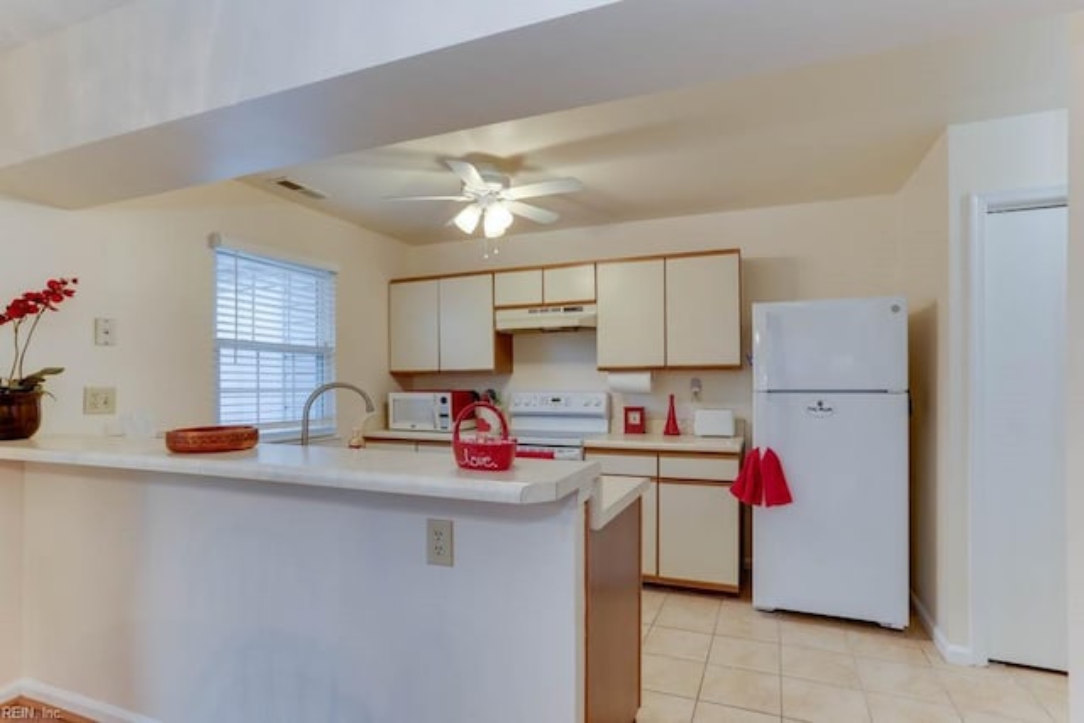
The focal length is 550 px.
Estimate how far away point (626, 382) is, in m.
3.574
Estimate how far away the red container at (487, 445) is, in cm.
133.4
